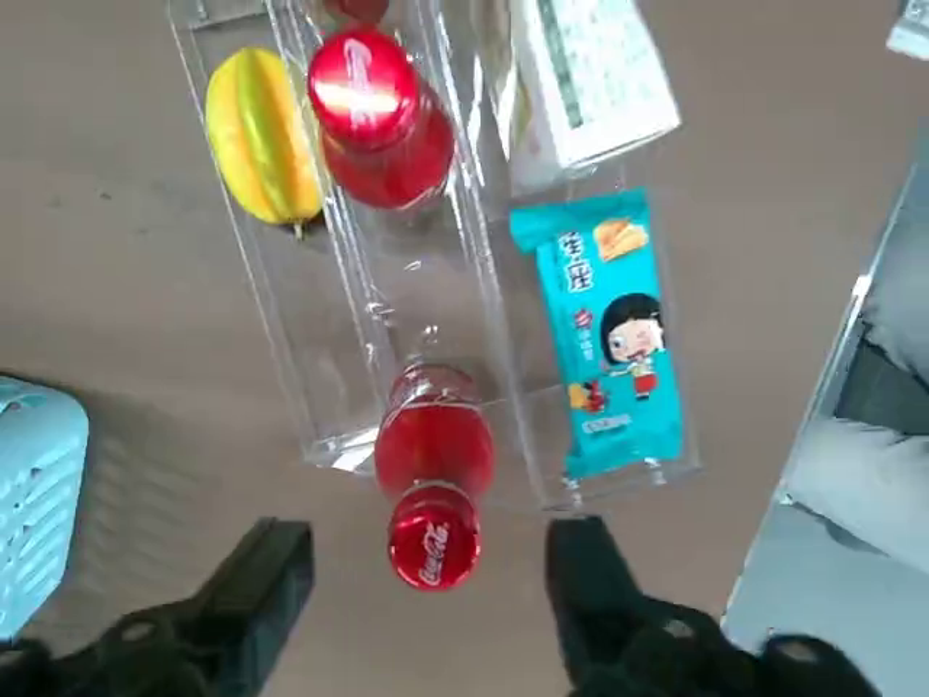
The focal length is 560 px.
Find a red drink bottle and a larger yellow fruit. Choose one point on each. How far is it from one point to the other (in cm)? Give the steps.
Red drink bottle: pixel (433, 449), depth ~ 20.7 cm
Larger yellow fruit: pixel (253, 116), depth ~ 32.4 cm
Difference in the image plane ~ 20.6 cm
Depth difference = 32.4 - 20.7 = 11.7 cm
Distance = sqrt(difference in the image plane**2 + depth difference**2) = sqrt(20.6**2 + 11.7**2) = 23.7 cm
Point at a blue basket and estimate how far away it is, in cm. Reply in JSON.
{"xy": [44, 424], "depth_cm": 36.0}
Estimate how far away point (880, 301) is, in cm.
74.6
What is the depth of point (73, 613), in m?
0.440
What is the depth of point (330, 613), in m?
0.454
